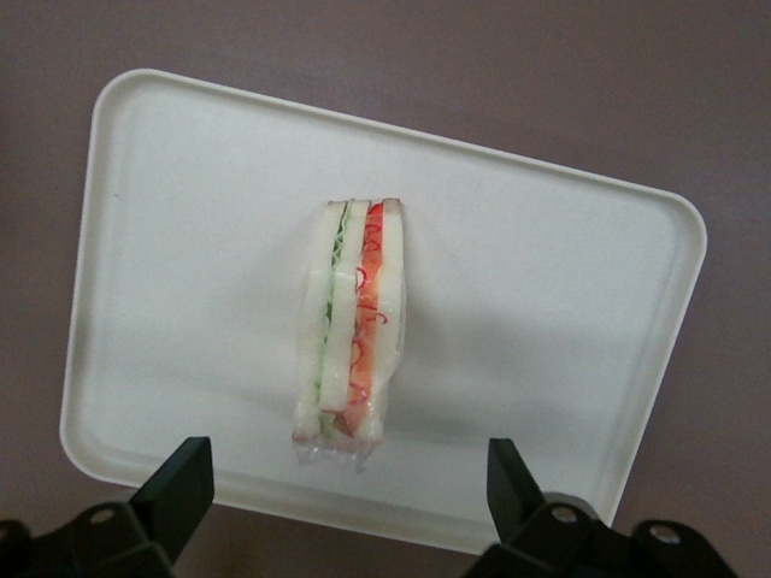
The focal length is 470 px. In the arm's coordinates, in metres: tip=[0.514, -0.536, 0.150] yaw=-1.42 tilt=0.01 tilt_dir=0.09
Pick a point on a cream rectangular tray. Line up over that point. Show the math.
Cream rectangular tray: pixel (552, 273)
Going straight down, the gripper lands at: (361, 394)
Error right in the image ~ 0.120 m
Error up in the image ~ 0.042 m
Image right, in the arm's axes = (cos(yaw), sin(yaw)) = (cos(-1.42), sin(-1.42)) = (0.150, -0.989)
Image up, in the arm's axes = (-sin(yaw), cos(yaw)) = (0.989, 0.150)
Move = error right * image right + error up * image up = 0.120 * (0.150, -0.989) + 0.042 * (0.989, 0.150) = (0.060, -0.112) m
New position = tip + move = (0.514, -0.536) + (0.060, -0.112) = (0.574, -0.648) m
Distance to move = sqrt(0.060**2 + (-0.112)**2) = 0.127 m
Already lined up (within 0.02 m)? 0.127 >= 0.02, so no
